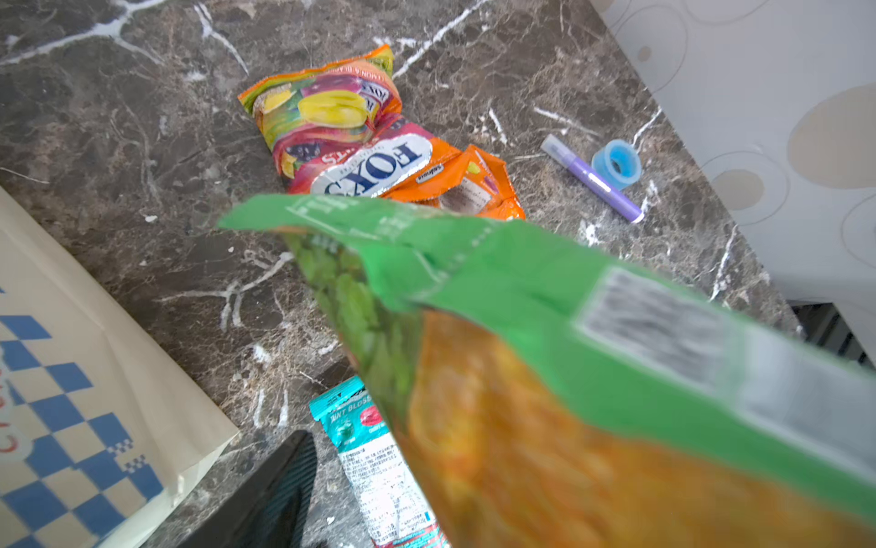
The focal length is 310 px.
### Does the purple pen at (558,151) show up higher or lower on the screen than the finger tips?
higher

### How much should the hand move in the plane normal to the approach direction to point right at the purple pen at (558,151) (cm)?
right: 13.0 / up: 4.9

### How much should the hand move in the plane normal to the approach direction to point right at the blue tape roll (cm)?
right: 20.0 / up: 3.7

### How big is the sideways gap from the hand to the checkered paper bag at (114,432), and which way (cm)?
left: 12.5

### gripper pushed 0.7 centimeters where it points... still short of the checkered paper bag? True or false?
true

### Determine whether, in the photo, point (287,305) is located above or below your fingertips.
above

